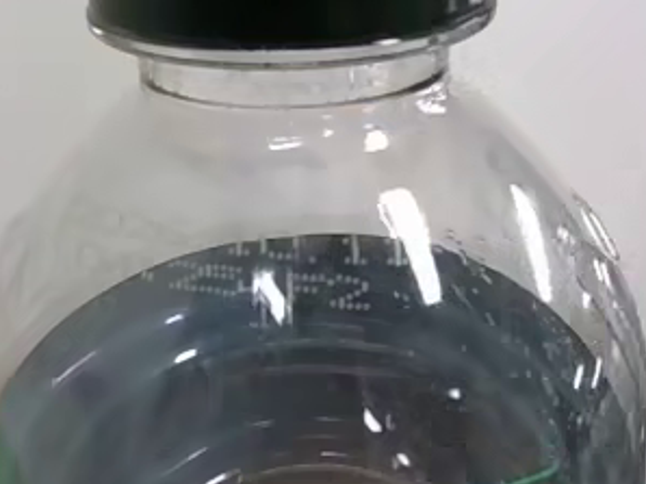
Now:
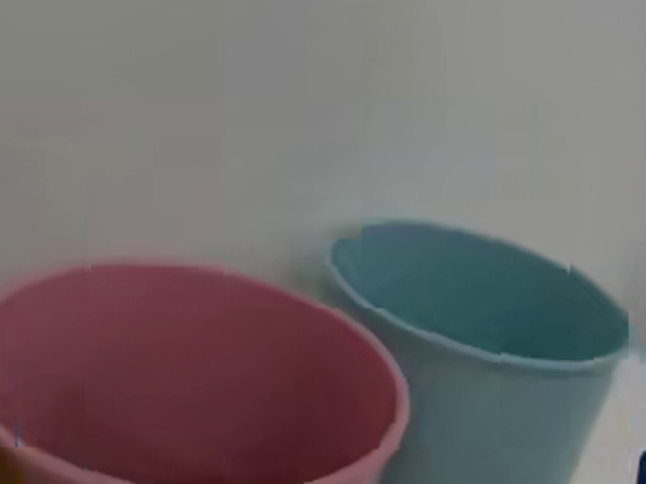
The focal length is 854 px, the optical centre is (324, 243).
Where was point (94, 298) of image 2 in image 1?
out of view
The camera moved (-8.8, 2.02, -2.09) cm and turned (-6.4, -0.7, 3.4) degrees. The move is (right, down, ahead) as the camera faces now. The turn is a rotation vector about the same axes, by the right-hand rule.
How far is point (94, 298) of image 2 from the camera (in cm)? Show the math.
Match in image 1: out of view, so can't triangulate
Estimated depth ≈ 36.7 cm
